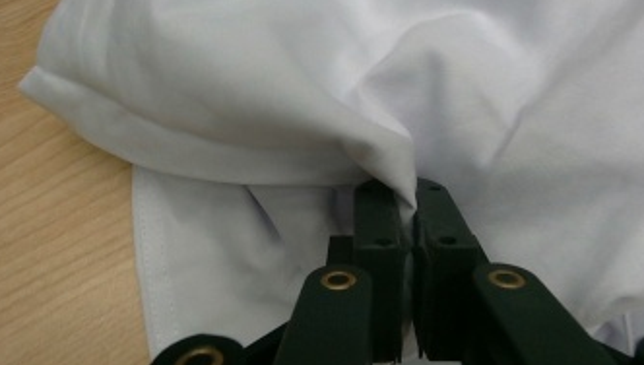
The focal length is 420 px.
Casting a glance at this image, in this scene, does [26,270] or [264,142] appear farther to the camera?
[26,270]

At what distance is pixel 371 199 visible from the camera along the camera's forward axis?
0.097 m

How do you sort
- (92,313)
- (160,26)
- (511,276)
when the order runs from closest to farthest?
1. (511,276)
2. (160,26)
3. (92,313)

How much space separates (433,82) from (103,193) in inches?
4.50

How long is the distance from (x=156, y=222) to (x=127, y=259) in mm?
19

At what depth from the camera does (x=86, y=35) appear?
120 millimetres

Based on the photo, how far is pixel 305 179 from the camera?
0.114 m

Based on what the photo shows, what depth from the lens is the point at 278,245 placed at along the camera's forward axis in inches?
4.81

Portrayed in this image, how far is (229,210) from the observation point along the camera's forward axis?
0.127m

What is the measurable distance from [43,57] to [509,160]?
0.450 feet

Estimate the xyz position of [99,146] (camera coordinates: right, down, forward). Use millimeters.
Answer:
(-73, -12, 145)

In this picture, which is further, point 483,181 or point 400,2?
point 400,2

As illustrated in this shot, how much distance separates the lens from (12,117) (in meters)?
0.166

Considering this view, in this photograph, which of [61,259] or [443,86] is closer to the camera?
[443,86]

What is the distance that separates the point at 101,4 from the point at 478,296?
0.398 ft

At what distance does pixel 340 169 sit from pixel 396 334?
4.6 cm

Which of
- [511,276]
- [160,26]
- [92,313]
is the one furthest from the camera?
[92,313]

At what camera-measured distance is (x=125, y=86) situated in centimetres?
11.5

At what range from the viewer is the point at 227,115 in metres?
0.104

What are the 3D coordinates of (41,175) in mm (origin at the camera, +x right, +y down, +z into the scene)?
(-97, -2, 153)

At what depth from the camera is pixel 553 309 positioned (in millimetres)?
61

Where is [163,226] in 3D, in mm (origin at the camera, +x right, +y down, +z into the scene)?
(-46, 13, 128)
